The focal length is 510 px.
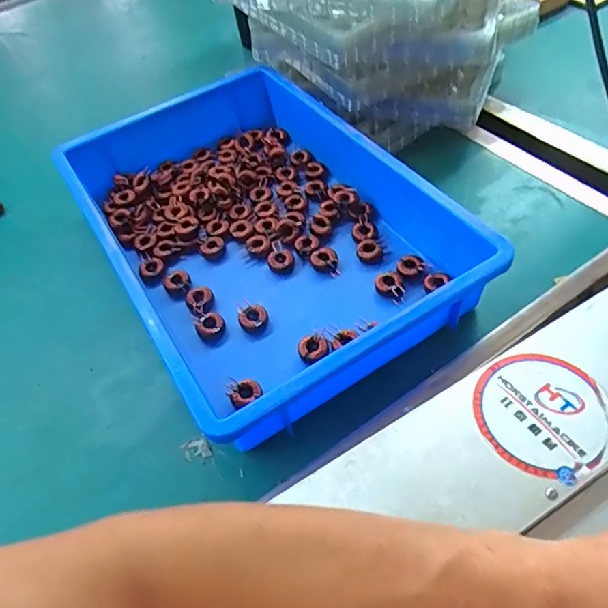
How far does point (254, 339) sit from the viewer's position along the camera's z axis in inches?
19.08

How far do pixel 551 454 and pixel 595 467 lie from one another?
0.028m

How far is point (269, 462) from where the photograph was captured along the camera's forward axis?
0.413 metres

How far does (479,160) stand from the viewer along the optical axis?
615 mm

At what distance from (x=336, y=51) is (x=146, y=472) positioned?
18.20 inches

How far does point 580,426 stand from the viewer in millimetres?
363

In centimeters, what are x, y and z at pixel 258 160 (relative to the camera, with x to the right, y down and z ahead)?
(-5.7, -18.0, 63.7)

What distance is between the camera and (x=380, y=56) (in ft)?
1.902

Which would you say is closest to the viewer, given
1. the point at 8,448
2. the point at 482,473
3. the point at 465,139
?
the point at 482,473

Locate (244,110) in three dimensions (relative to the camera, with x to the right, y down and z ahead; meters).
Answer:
(-0.078, -0.253, 0.665)

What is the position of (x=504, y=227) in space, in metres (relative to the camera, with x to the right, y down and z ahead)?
(0.217, -0.083, 0.548)

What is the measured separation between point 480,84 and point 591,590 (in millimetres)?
543

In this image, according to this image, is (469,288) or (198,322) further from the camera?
(198,322)

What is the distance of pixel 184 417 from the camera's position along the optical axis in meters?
0.441

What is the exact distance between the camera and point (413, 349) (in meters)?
0.459

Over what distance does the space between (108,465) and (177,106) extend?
41.8cm

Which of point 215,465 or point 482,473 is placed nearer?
point 482,473

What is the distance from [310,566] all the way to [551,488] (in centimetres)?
17.6

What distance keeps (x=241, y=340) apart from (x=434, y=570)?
10.67 inches

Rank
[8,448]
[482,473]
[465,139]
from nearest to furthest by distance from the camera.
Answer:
[482,473] < [8,448] < [465,139]

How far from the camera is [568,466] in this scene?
0.348m

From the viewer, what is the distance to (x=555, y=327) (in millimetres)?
418

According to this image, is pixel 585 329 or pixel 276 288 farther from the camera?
pixel 276 288
